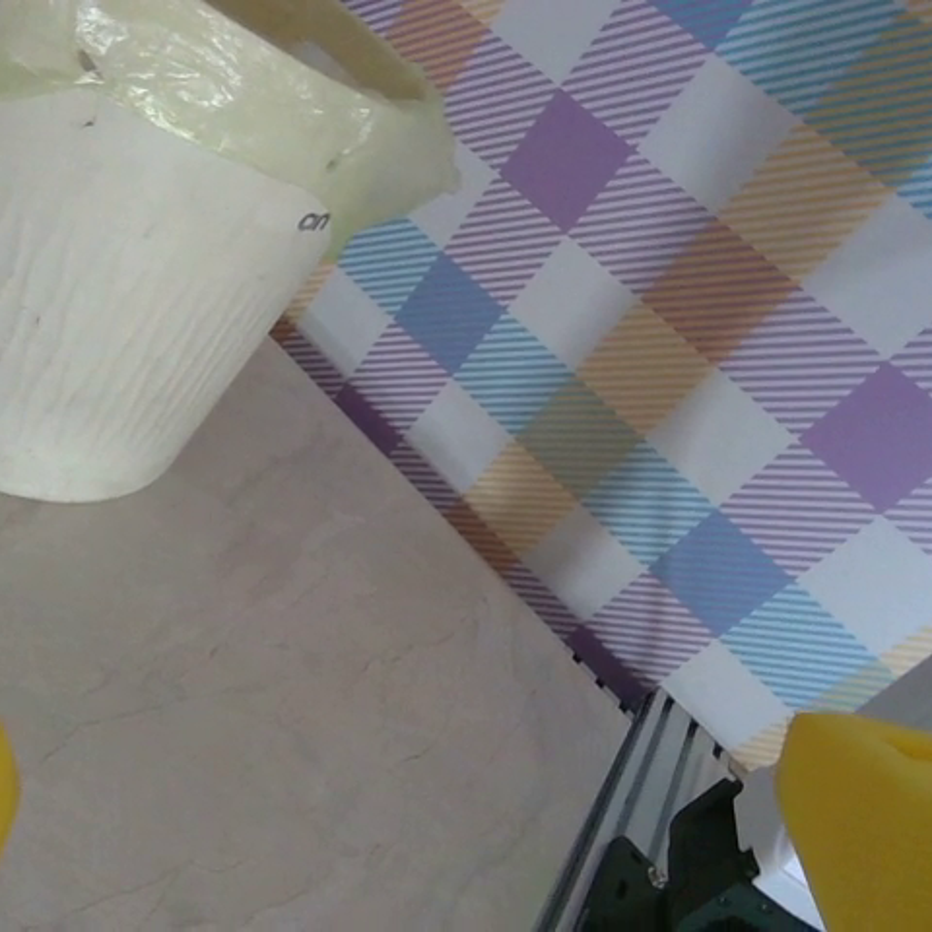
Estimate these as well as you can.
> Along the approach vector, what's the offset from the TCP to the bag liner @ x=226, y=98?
26.3 cm
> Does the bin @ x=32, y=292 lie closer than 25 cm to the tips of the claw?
no
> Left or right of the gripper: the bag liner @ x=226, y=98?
left
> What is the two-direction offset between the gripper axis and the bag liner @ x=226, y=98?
left by 6.4 cm and up by 7.3 cm
